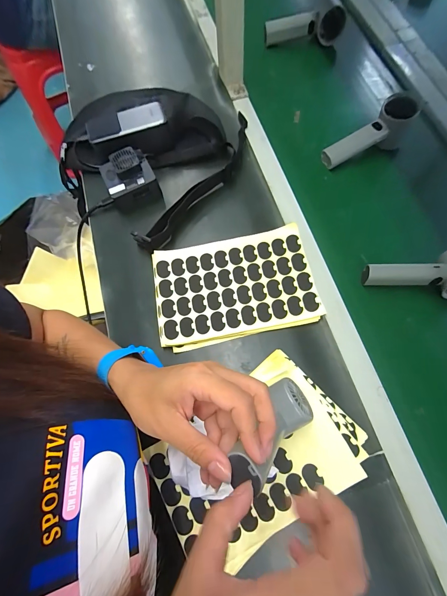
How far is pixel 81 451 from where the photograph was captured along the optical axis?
17.9 centimetres

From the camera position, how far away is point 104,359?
0.252m

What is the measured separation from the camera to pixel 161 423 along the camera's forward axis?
0.588ft

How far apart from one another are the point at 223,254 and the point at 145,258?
0.409 feet

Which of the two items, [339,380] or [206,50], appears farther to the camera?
[206,50]

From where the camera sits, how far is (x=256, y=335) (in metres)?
0.371

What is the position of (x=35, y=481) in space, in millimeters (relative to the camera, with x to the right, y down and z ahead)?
(-113, 114, 152)

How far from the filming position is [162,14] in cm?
75.4

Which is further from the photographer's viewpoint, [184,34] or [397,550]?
[184,34]

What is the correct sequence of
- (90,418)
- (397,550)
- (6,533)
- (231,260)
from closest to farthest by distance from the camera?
(6,533) → (90,418) → (397,550) → (231,260)

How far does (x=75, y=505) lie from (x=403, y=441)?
34.1 cm

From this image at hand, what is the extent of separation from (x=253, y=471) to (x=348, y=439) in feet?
0.618

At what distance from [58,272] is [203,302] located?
0.647 m

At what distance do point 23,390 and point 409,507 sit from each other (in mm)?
392

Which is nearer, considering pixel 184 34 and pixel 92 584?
pixel 92 584

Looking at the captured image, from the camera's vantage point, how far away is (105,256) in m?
0.460

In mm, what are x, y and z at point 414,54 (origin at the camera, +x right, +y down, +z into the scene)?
(393, -476, 621)

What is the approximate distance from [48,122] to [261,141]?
4.556 ft

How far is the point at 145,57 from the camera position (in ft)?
2.267

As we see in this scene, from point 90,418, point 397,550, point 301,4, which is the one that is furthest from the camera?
point 301,4

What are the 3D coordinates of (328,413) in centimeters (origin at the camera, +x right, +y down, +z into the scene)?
(13.0, 14.8, 30.2)

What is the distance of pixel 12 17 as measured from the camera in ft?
3.777

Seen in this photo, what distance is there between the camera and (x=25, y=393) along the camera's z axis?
0.172m
